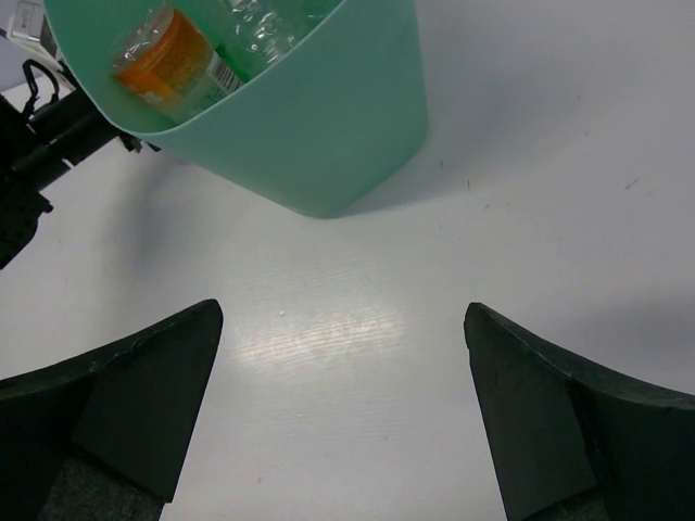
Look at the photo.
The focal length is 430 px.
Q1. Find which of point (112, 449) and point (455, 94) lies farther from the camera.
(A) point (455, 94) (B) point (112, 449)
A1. A

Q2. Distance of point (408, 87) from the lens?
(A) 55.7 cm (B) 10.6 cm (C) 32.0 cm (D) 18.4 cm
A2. C

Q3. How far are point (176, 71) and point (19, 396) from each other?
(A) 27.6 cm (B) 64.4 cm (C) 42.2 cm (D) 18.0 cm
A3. A

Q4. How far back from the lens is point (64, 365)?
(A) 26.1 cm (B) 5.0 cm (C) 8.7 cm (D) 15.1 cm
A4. C

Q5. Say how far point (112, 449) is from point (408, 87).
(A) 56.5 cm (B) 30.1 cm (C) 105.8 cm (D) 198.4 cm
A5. B

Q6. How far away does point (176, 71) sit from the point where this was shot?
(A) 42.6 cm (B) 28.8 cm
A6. B

